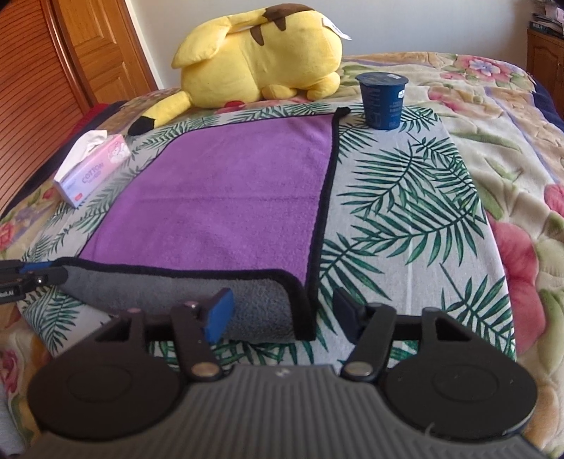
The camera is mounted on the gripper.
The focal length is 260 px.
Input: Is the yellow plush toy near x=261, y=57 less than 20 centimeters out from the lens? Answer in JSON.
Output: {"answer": false}
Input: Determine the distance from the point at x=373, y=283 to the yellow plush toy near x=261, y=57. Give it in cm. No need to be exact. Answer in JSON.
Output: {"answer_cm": 48}
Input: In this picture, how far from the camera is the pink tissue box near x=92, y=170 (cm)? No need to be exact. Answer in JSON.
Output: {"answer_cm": 35}
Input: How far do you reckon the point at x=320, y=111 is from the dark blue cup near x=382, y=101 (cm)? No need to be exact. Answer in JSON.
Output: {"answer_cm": 12}
